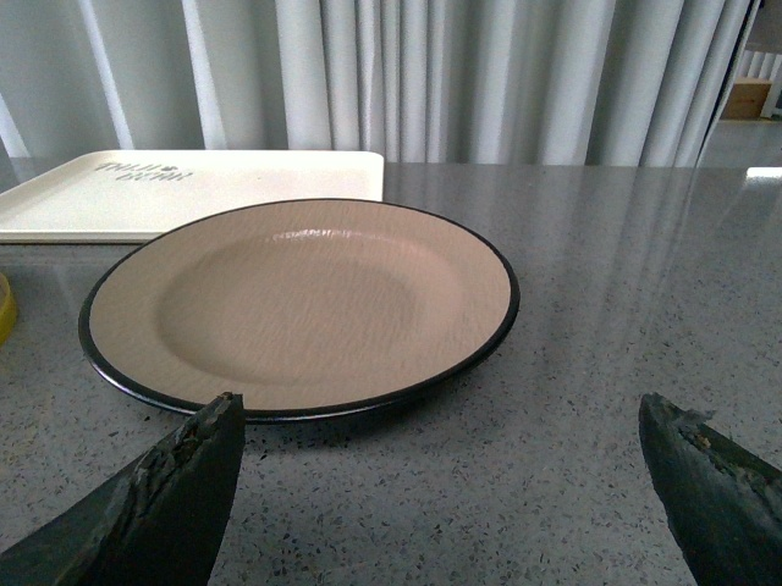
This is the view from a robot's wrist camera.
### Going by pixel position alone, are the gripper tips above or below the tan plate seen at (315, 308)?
below

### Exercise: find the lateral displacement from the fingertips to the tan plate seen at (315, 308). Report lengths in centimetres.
5.4 cm to the left

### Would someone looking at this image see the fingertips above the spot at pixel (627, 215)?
no

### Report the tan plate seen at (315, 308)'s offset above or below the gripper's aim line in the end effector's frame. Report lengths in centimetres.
8.3 cm down

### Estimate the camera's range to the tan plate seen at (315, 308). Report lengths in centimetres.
29.5 cm

